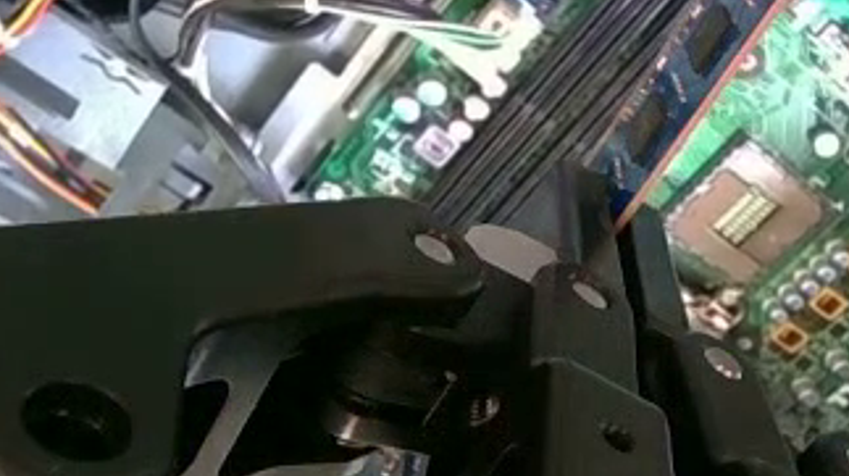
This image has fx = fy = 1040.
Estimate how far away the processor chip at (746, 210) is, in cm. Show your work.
Real size ≈ 4.1 cm
Edge pixels: (699, 258), (786, 171)
Size in the image = √((786 - 699)² + (258 - 171)²) = 123 px
Distance from the camera = focal length · real size / size in the image = 1040 · 4.1 / 123 = 34.7 cm
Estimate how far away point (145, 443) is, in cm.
7.0
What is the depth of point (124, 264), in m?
0.084
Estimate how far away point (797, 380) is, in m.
0.380
